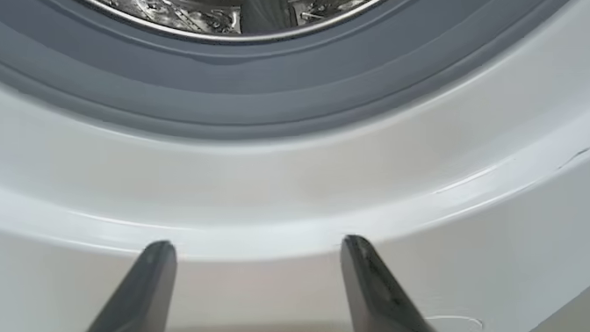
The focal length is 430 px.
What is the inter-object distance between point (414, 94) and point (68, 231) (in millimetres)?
188

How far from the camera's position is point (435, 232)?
249 mm

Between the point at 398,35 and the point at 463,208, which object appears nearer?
the point at 398,35

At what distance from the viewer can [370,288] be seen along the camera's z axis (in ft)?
0.269

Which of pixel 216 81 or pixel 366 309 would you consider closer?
pixel 366 309

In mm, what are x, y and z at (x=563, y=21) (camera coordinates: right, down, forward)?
(111, -60, 182)

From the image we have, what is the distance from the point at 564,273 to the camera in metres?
0.319

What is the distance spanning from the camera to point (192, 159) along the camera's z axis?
212 millimetres

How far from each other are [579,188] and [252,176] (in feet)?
0.585

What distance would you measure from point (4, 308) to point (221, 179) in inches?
6.89

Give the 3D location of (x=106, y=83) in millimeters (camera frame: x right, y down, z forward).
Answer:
(-78, -34, 174)

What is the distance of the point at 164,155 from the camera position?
0.682 ft

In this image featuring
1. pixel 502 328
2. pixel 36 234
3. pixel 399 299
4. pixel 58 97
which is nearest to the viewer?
pixel 399 299

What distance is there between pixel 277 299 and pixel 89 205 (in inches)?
5.25

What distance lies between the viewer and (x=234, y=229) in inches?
9.79

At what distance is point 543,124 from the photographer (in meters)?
0.215

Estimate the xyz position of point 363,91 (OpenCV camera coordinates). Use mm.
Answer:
(31, -32, 193)

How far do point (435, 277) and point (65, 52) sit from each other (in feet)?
0.838

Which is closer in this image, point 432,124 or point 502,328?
point 432,124

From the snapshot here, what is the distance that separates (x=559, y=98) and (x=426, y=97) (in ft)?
0.207

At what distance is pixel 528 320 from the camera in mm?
383

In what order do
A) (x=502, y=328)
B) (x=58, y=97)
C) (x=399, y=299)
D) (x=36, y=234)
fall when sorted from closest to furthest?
(x=399, y=299) < (x=58, y=97) < (x=36, y=234) < (x=502, y=328)

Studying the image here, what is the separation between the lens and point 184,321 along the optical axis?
28.5cm
